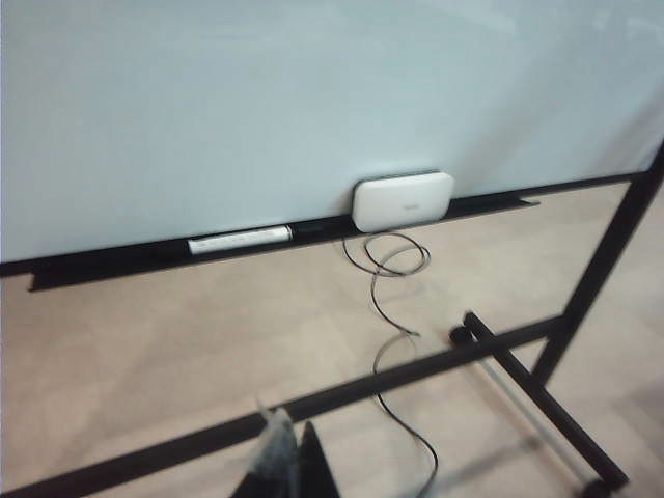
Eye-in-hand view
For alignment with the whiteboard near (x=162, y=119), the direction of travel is left.
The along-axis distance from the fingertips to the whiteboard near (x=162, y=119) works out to 34.5 centimeters.
